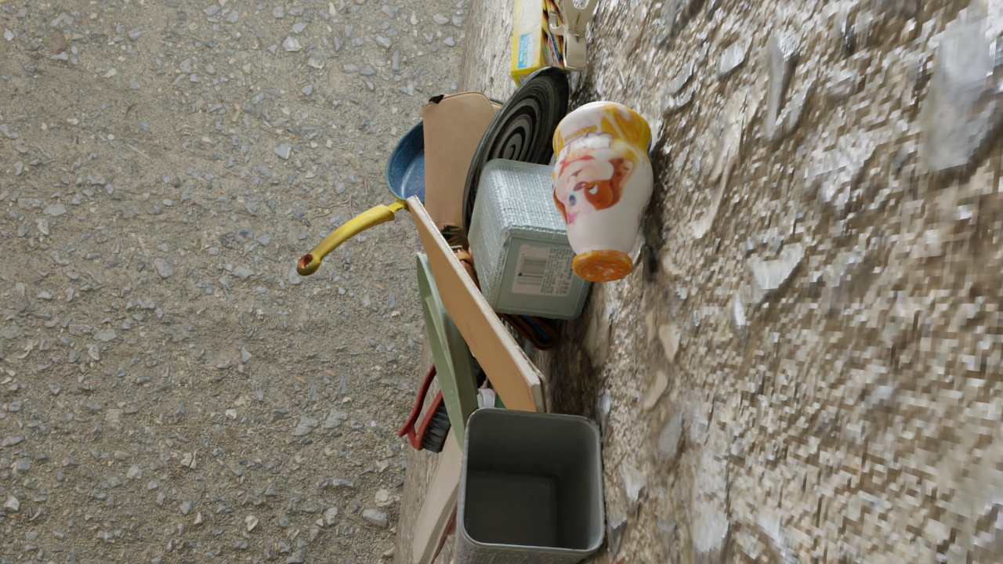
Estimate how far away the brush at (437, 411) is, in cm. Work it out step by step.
Edge pixels: (472, 356), (414, 447)
Physical span parallel to the image plane ≈ 14.6 cm
Apparent span = √((472 − 414)² + (447 − 356)²) = 108 px
Focal length ≈ 720 px
Distance from the camera = focal length × physical span / apparent span = 720 × 14.6 / 108 = 97.3 cm
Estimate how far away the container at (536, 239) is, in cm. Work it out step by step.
Edge pixels: (494, 159), (547, 318)
Physical span parallel to the image plane ≈ 13.5 cm
Apparent span = √((547 − 494)² + (318 − 159)²) = 168 px
Distance from the camera = focal length × physical span / apparent span = 720 × 13.5 / 168 = 57.9 cm
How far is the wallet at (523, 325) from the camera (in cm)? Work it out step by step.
Edge pixels: (453, 251), (557, 343)
Physical span parallel to the image plane ≈ 13.0 cm
Apparent span = √((557 − 453)² + (343 − 251)²) = 139 px
Distance from the camera = focal length × physical span / apparent span = 720 × 13.0 / 139 = 67.3 cm
